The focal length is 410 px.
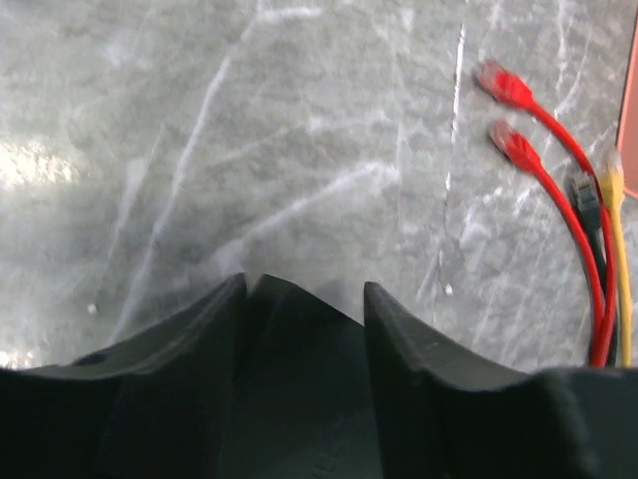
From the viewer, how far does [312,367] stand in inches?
5.68

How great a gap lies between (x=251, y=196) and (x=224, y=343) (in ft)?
0.20

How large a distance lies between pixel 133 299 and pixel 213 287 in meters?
0.03

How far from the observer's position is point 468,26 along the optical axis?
21.1cm

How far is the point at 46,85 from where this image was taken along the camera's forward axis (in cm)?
12.1

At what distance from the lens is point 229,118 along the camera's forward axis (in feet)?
0.49

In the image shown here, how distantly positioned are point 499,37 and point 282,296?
0.625 feet

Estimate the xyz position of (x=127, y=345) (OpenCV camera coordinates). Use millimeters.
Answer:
(-41, 23, 87)

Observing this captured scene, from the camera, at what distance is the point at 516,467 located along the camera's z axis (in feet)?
0.14

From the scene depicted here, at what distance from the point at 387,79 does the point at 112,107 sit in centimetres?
11.7

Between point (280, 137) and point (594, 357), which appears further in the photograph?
point (594, 357)

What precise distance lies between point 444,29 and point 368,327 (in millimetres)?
157

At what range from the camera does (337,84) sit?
173mm

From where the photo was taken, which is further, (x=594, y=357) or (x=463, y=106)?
(x=594, y=357)

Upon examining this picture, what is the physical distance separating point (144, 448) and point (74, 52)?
4.66 inches

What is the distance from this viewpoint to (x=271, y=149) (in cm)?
15.9

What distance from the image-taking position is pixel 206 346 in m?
0.10

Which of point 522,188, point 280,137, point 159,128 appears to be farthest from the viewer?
point 522,188

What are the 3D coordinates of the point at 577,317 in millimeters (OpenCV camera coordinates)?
(182, 55, 281)

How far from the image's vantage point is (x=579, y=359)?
11.23 inches

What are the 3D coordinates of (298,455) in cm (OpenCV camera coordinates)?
(-0.7, 7.7, 14.3)

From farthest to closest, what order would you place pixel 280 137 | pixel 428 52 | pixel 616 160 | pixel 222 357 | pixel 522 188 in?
pixel 616 160
pixel 522 188
pixel 428 52
pixel 280 137
pixel 222 357

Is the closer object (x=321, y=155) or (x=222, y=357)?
(x=222, y=357)
